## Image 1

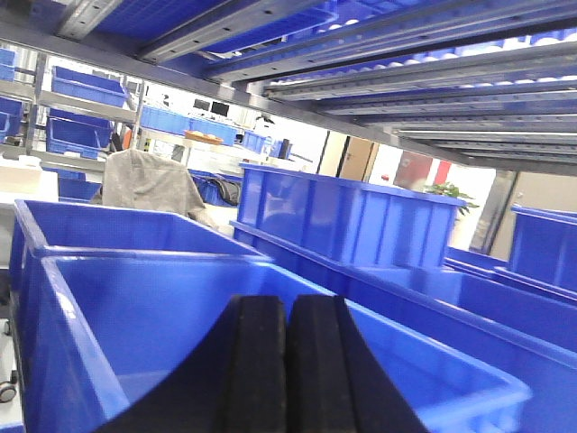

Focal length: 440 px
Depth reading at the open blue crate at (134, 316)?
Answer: about 57.5 cm
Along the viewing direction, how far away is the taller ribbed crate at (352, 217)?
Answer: about 80.9 cm
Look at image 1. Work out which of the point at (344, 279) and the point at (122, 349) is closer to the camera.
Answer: the point at (122, 349)
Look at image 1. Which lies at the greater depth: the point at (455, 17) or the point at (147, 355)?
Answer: the point at (147, 355)
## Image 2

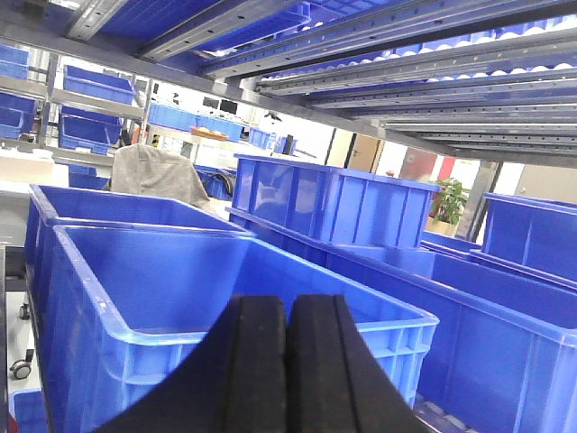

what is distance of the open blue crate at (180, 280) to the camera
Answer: about 71.5 cm
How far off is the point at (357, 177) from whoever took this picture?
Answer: about 92.0 cm
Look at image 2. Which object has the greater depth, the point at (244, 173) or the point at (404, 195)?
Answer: the point at (244, 173)
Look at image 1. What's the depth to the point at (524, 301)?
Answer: about 84.9 cm
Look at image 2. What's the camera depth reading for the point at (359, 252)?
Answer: about 90.8 cm
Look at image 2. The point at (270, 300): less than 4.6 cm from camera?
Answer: nope
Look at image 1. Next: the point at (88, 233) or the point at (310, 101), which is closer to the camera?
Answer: the point at (88, 233)
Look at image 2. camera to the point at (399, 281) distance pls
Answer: about 69.5 cm
